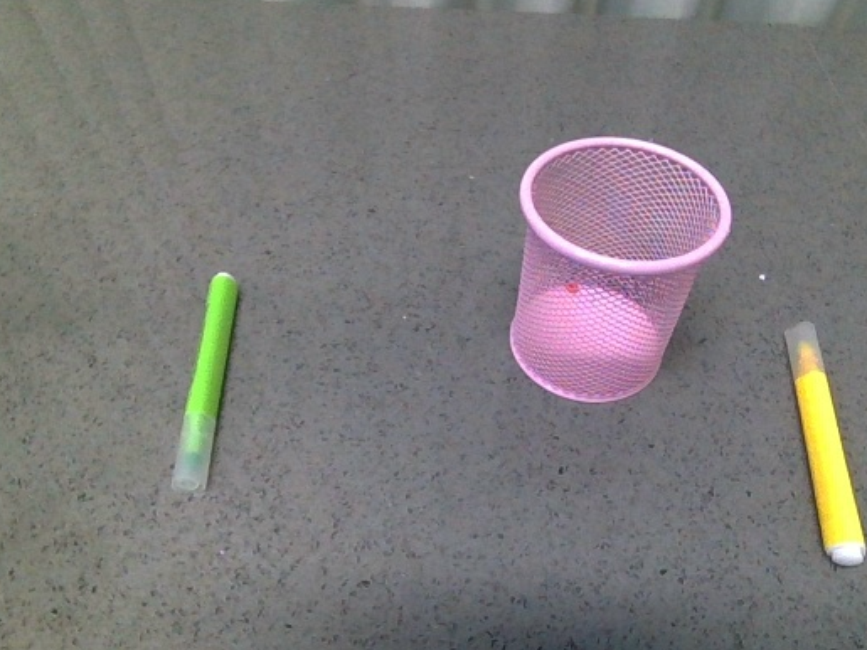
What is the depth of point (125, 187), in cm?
44.3
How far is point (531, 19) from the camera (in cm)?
59.9
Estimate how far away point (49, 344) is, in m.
0.361
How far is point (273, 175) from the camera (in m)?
0.455
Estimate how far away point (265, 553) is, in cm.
28.8
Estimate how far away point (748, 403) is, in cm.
33.8
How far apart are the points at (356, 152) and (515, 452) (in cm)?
26.3
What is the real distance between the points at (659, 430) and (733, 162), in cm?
24.3
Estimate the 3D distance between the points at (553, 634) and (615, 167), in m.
0.217
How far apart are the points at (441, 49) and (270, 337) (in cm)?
34.1
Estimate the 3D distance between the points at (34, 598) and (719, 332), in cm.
35.9
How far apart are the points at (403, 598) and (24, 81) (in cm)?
52.1
